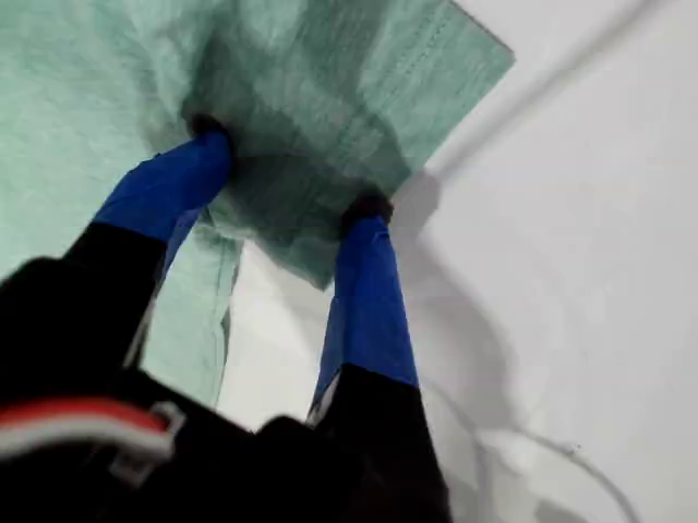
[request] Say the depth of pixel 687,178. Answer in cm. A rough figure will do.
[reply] 17 cm.
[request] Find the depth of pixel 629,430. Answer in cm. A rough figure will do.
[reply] 22 cm.
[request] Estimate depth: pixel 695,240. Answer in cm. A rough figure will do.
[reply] 18 cm.
